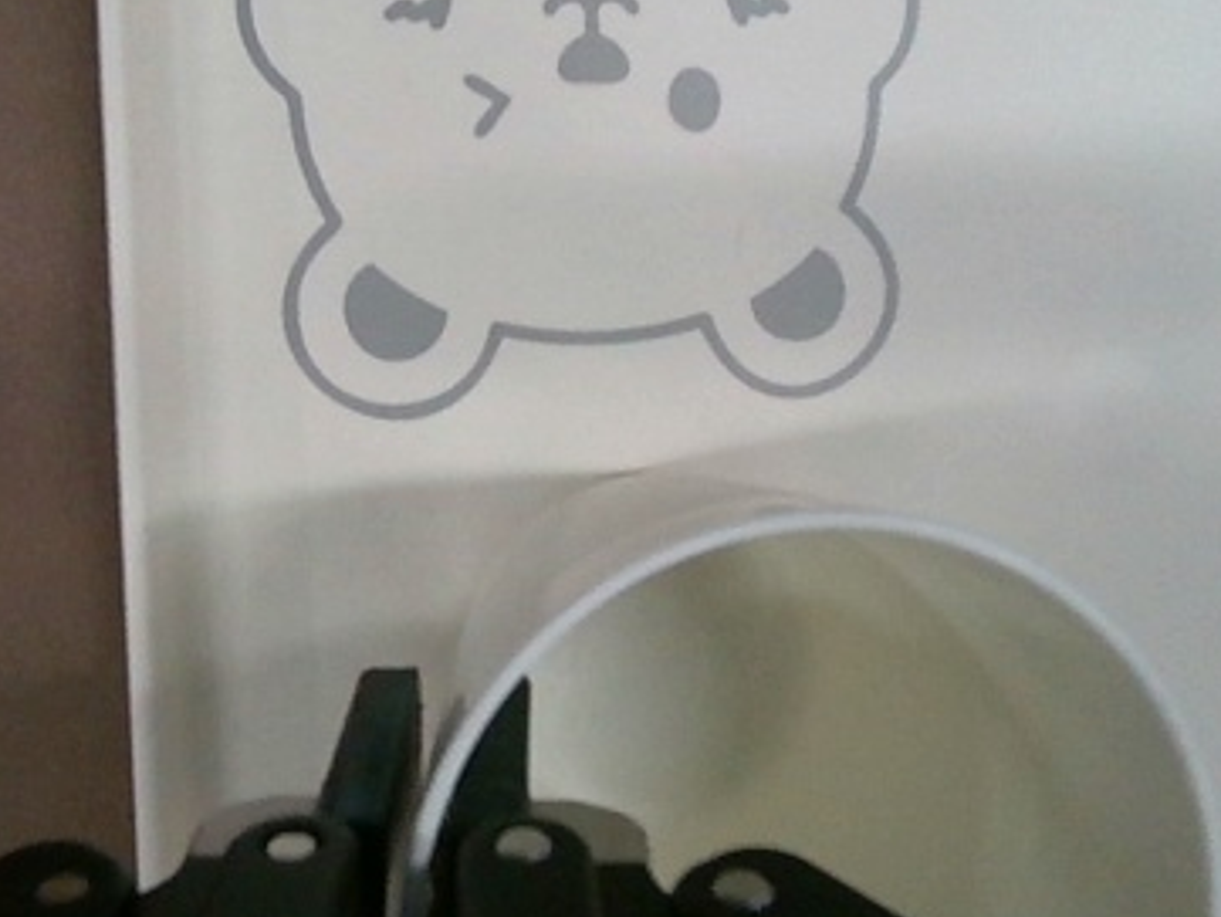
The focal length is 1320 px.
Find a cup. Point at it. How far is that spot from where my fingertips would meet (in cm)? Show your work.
Where the fingertips would meet: pixel (439, 795), depth ≈ 16.4 cm
Cup: pixel (867, 691), depth ≈ 19.5 cm
Forward = object depth − fingertip depth = 19.5 − 16.4 = 3.1 cm
Right of the fingertips ≈ 6.2 cm
Down from the fingertips ≈ -0.4 cm
Total distance = √(forward² + right² + down²) = √(3.1² + 6.2² + (-0.4)²) = 6.9 cm
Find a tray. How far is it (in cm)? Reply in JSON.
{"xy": [1026, 123], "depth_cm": 20.8}
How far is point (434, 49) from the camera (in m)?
0.195
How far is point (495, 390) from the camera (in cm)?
19.8
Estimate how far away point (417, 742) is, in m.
0.155
